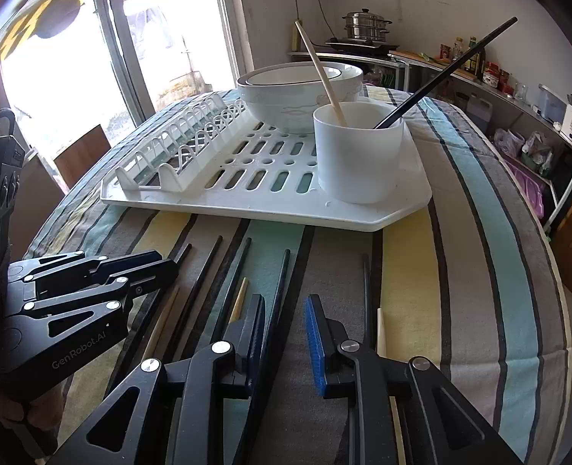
Prompt: Estimate depth: the white cup at pixel (360, 152).
Response: around 14.0 cm

Prompt: For this image, determine the depth of the point at (365, 341).
Response: around 11.8 cm

Prompt: camera to the point at (211, 258) distance pls
Response: around 16.7 cm

Prompt: distance camera the point at (365, 309)
Response: around 13.0 cm

Prompt: Which is nearer in depth, the point at (255, 303) or the point at (159, 197)?
Response: the point at (255, 303)

Prompt: Depth of the point at (431, 351) from the viewer?
Response: around 10.6 cm

Prompt: Camera-to-point at (185, 225) range?
Response: around 19.5 cm

